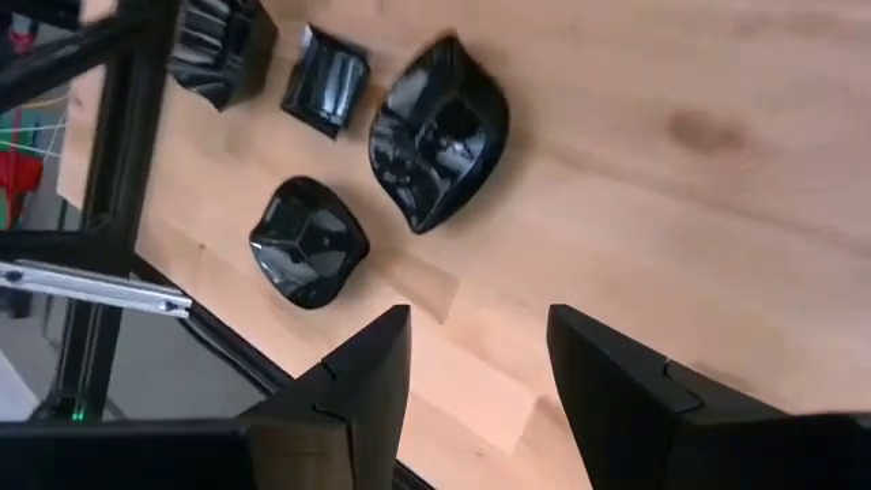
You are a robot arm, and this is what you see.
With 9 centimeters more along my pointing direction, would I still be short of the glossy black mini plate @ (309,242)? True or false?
True
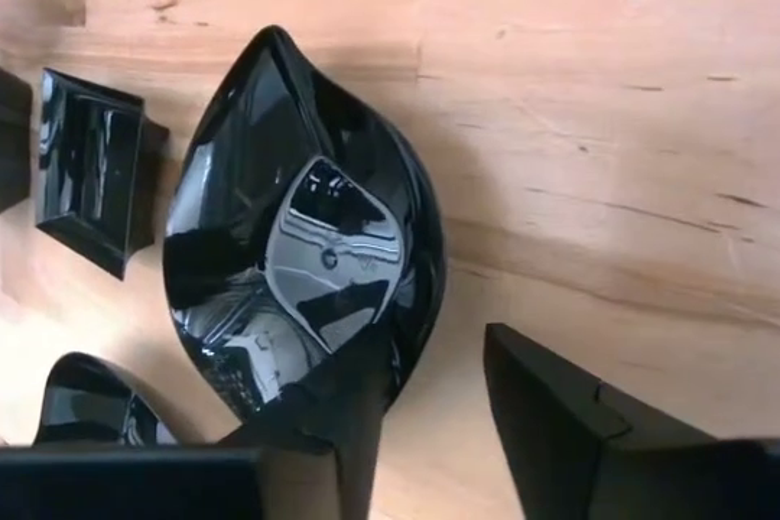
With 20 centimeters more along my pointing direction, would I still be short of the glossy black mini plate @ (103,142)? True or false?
False
